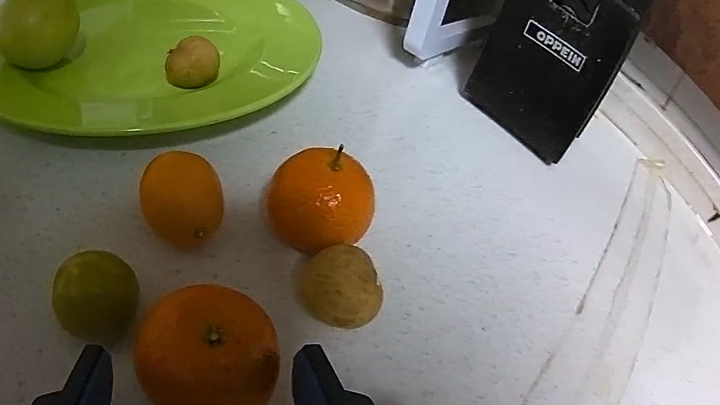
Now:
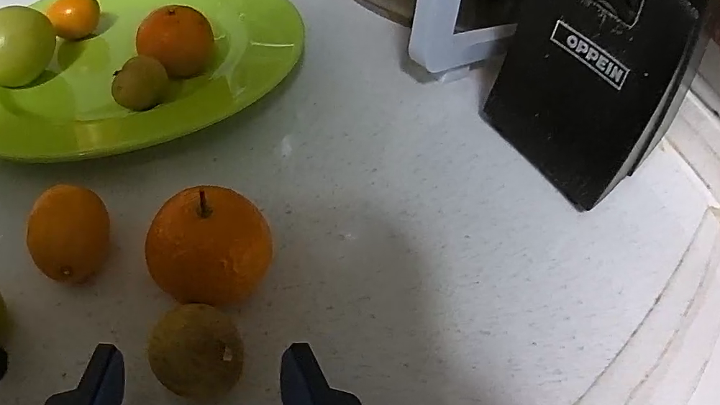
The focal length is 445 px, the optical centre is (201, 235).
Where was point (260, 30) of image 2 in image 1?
[270, 21]
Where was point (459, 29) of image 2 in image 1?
[441, 24]
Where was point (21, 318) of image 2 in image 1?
[138, 290]
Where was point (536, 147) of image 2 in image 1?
[510, 117]
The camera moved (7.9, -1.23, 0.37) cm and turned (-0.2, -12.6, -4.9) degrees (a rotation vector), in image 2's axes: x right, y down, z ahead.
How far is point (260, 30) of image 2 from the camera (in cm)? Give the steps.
Match in image 1: (270, 21)
Lens distortion: too large to triangulate
Depth ≈ 24.5 cm
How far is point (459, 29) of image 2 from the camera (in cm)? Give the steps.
Match in image 1: (441, 24)
Lens distortion: too large to triangulate
Depth ≈ 19.3 cm
